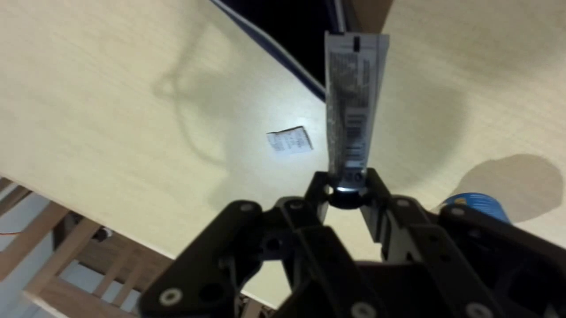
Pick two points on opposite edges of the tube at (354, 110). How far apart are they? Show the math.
Physical size: about 7.3 cm
Endpoints: (351, 191), (357, 33)
Size in pixels = sqrt((357 - 351)^2 + (191 - 33)^2) = 158 px
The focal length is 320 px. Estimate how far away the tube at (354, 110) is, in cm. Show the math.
Distance from the camera = focal length * physical size / size in pixels = 320 * 7.3 / 158 = 14.8 cm
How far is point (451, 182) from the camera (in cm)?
37.1
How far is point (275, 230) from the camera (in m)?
0.114
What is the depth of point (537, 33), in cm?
27.0
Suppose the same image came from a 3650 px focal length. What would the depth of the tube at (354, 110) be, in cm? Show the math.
Distance from the camera = focal length * physical size / size in pixels = 3650 * 7.3 / 158 = 168.6 cm
